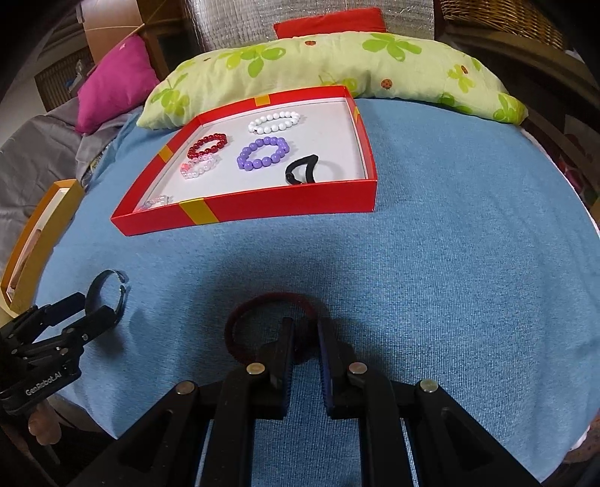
Question: Can you tell how far the red box at pixel [262, 209] is from the camera, in inches?
Answer: 6.6

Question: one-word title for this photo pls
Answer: Bracelets

Question: Need depth of point [282, 280] from the camera. Give it in inches.
Answer: 5.7

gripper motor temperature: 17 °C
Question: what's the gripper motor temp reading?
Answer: 17 °C

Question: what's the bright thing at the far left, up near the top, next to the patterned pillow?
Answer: It's a magenta pink cushion.

Question: What's the camera's distance to point [182, 166], in inches?
Answer: 9.3

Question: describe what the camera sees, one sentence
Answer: Black gripper jaws hold a dark band over a blue cloth surface, with a red-edged box of beaded bracelets behind it, a second black gripper holding a dark loop at the left, and pillows at the back.

Question: Relative to the camera, is point [241, 94] farther off than point [474, 239]? Reply YES or NO.
Answer: YES.

